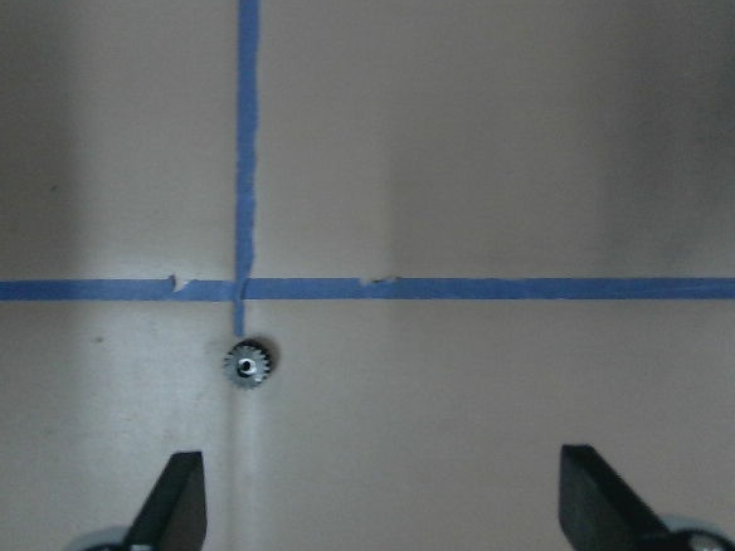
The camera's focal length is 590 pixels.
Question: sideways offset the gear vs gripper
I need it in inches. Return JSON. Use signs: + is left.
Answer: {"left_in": 2.1}

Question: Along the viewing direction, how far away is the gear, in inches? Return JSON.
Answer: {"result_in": 11.0}

